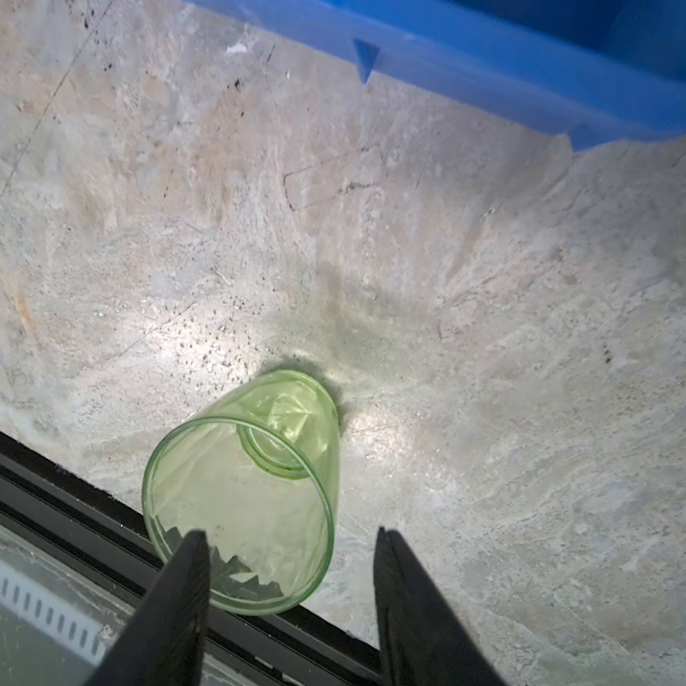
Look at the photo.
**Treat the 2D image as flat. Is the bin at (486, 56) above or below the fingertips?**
Above.

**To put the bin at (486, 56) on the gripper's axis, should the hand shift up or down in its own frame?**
Up.

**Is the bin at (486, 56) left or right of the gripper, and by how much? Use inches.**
Right 2.2 inches.

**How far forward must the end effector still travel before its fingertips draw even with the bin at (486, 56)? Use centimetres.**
7.2 centimetres.

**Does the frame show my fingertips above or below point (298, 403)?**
Below.

